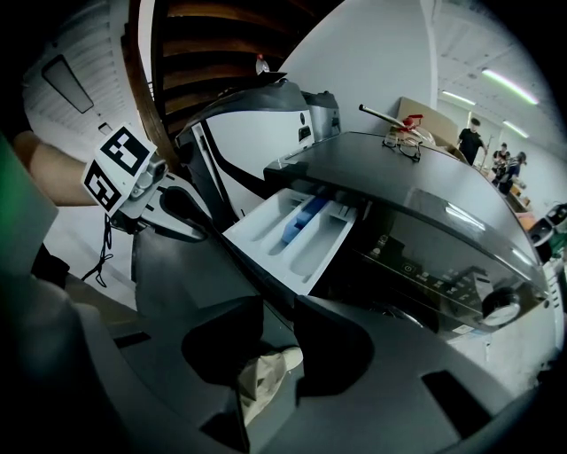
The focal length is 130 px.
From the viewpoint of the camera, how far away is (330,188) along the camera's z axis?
0.588 ft

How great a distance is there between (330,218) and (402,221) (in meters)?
0.111

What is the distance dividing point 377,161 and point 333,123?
3.441ft

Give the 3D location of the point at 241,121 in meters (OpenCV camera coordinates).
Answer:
(-0.136, -0.359, 0.364)

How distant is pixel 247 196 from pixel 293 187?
379 millimetres

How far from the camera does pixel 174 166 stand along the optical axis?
982 millimetres

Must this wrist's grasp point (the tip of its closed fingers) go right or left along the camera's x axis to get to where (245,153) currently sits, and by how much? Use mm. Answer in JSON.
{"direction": "left", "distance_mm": 127}

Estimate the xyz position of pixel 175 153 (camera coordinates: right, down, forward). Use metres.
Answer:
(-0.985, -0.701, 0.944)

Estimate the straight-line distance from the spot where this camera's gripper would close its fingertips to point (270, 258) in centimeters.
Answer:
5.1

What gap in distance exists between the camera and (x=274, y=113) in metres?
0.361

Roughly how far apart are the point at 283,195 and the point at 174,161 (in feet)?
4.422

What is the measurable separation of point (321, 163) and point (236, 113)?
35.6 cm

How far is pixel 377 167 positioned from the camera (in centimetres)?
19.9

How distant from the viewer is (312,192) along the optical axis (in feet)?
0.740

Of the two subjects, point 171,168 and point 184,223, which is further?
point 171,168

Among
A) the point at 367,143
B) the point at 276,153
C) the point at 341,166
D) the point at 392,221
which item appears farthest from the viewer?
the point at 276,153

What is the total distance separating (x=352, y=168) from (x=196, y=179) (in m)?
0.795

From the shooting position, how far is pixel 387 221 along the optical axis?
14.5cm

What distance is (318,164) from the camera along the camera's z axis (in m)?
0.233

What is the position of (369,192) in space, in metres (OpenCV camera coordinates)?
(0.110, -0.046, 0.147)

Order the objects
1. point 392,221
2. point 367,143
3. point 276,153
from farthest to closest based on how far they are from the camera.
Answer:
point 276,153 > point 367,143 > point 392,221

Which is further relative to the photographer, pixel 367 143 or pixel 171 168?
pixel 171 168

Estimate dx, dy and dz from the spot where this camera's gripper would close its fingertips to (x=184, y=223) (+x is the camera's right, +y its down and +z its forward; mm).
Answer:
(-134, -61, 61)

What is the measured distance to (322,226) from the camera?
0.689 ft

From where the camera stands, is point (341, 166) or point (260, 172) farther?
point (260, 172)

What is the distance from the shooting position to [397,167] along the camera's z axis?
195mm
